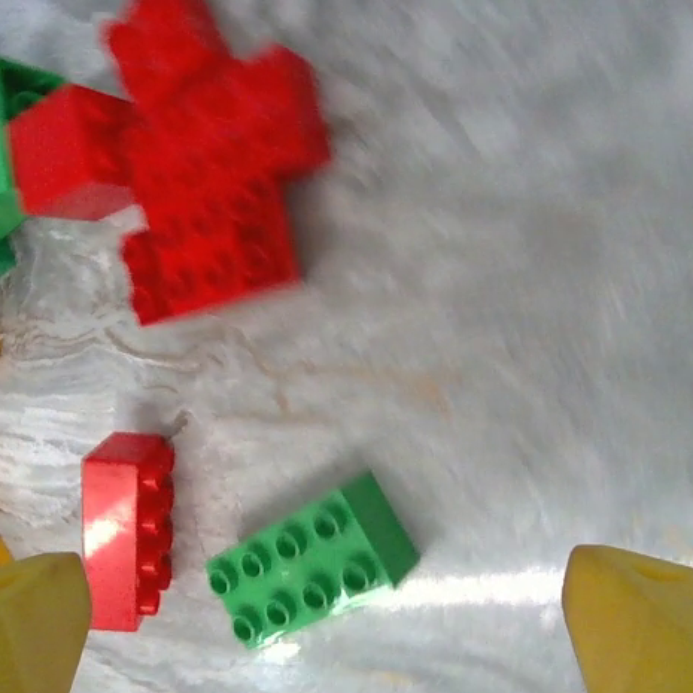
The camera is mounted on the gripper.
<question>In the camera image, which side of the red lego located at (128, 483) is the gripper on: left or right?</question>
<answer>Right</answer>
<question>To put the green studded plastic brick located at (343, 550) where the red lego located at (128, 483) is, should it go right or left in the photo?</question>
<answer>Left</answer>
